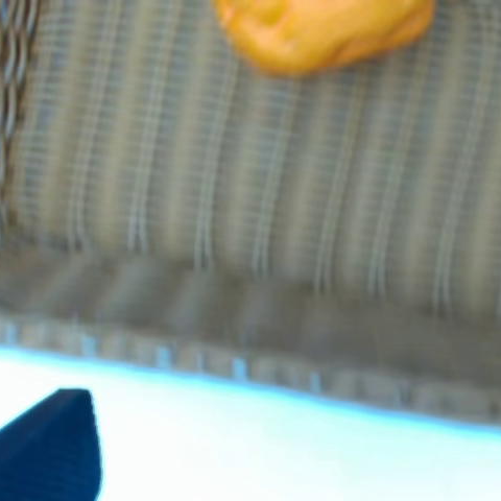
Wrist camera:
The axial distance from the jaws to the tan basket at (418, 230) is six inches.
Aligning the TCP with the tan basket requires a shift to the right.
